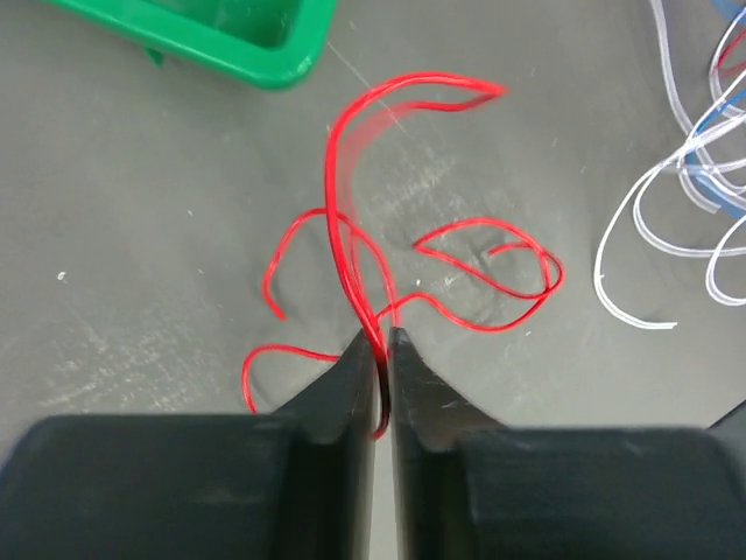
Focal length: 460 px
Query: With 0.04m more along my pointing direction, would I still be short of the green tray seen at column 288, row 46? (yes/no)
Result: Yes
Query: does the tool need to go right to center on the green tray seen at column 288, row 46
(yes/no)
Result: No
